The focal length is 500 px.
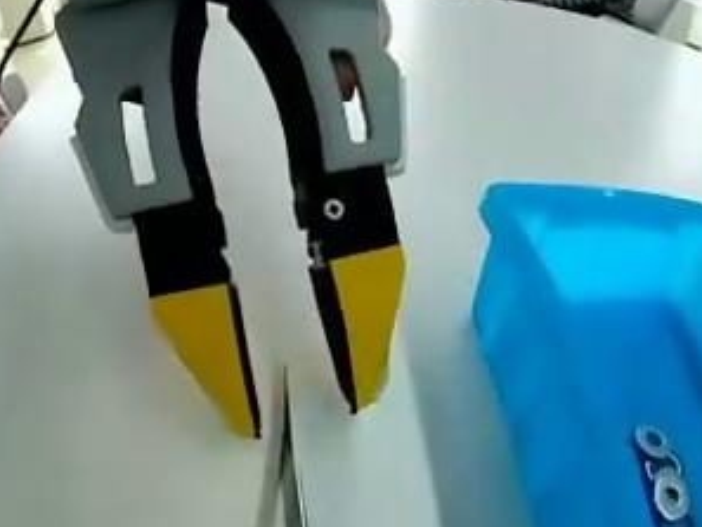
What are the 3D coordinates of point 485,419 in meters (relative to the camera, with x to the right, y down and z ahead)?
(0.044, 0.048, 0.152)

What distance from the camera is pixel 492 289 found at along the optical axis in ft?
0.523

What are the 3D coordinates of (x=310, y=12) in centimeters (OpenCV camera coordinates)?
(-0.8, -6.7, 12.1)

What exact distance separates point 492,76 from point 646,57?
35.5cm

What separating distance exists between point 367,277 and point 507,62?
36.5 cm

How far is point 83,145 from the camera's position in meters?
0.111

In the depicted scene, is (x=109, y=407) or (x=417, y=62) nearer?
(x=109, y=407)

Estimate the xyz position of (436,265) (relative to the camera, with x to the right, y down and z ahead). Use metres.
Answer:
(0.035, 0.000, 0.203)

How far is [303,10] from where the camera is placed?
12.0 centimetres

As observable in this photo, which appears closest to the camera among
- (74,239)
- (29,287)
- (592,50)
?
(29,287)

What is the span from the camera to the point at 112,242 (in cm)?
20.6

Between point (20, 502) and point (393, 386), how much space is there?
0.418 feet

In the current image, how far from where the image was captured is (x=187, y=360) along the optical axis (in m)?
0.122

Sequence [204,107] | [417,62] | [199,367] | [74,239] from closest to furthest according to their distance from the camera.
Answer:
[199,367], [74,239], [204,107], [417,62]

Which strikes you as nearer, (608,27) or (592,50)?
(592,50)

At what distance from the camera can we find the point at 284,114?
12.6 centimetres

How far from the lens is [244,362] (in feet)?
0.418

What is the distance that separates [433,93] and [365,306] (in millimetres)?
251

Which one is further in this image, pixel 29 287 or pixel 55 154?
pixel 55 154

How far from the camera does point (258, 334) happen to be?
0.563 feet

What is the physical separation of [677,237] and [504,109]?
0.593 feet

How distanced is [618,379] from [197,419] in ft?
0.494

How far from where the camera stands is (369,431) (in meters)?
0.146
